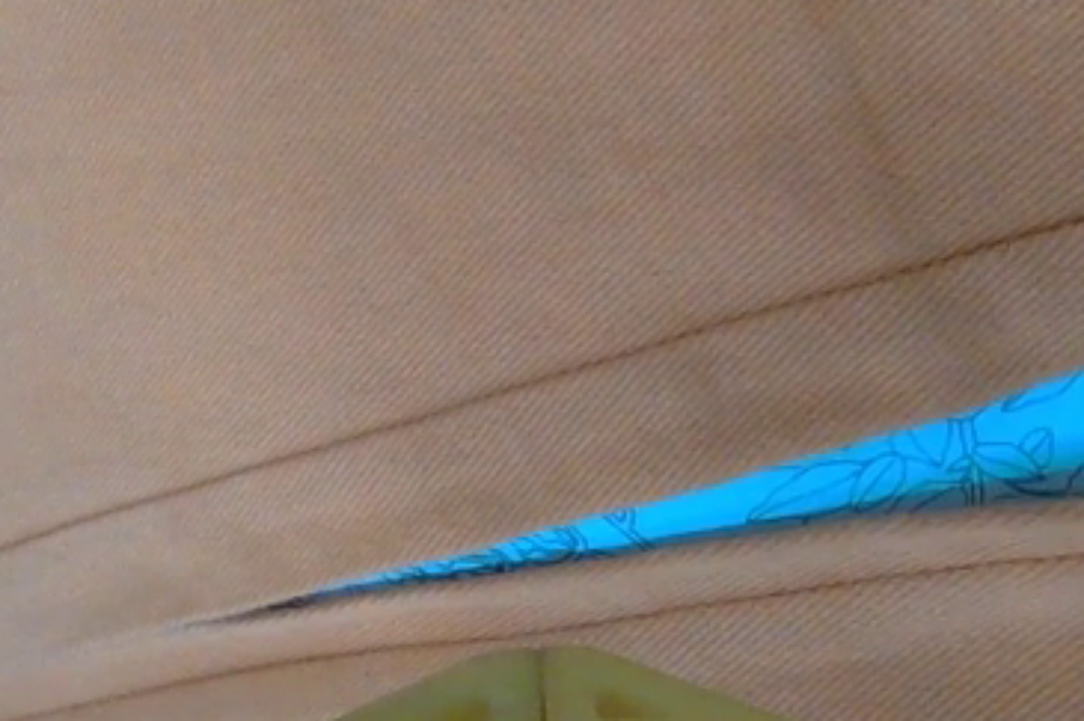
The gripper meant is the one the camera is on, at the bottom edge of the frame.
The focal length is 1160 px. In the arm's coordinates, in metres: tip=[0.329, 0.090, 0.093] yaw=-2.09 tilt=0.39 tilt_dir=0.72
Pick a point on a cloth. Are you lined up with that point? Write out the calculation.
Cloth: pixel (271, 78)
Going straight down, the gripper lands at: (742, 347)
Error right in the picture ≈ -0.073 m
Error up in the picture ≈ 0.035 m
Picture right, in the arm's axes = (cos(yaw), sin(yaw)) = (cos(-2.09), sin(-2.09)) = (-0.496, -0.868)
Picture up, in the arm's axes = (-sin(yaw), cos(yaw)) = (0.868, -0.496)
Move = error right × picture right + error up × picture up = -0.073 × (-0.496, -0.868) + 0.035 × (0.868, -0.496) = (0.067, 0.046) m
New position = tip + move = (0.329, 0.090) + (0.067, 0.046) = (0.396, 0.136) m
Distance to move = √(0.067² + 0.046²) = 0.081 m
Lined up (within 0.02 m)? 0.081 ≥ 0.02, so no
